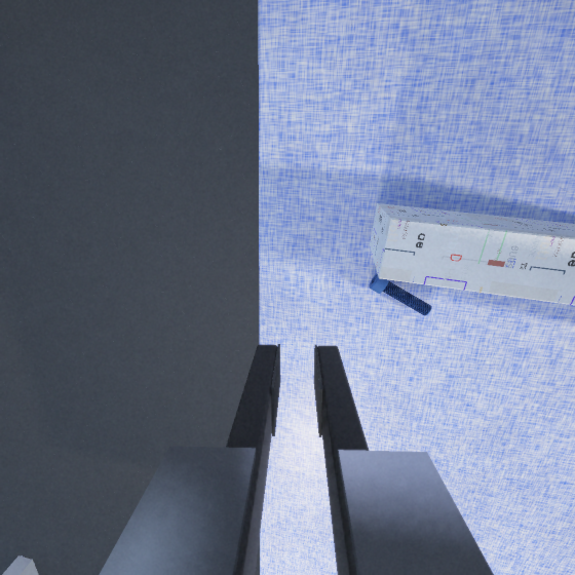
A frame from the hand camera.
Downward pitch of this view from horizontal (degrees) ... 67 deg
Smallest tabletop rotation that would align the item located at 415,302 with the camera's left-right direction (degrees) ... 28 deg
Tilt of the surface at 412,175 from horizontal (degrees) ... 0 deg
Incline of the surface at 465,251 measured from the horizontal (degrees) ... 0 deg
